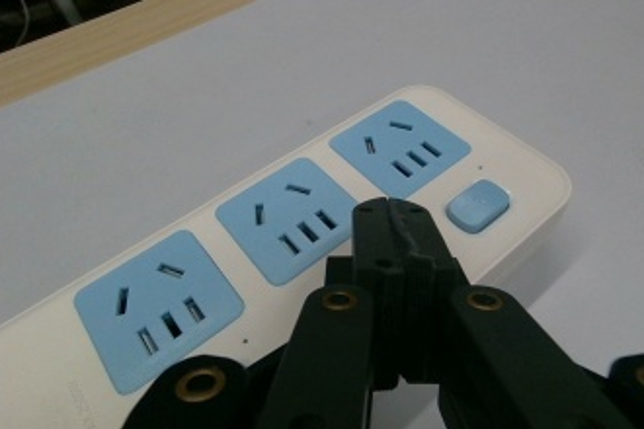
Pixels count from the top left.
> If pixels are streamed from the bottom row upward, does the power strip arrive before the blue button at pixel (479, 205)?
Yes
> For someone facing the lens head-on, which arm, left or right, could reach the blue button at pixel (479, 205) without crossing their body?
Left
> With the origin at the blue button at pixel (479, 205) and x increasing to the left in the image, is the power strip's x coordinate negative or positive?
Positive
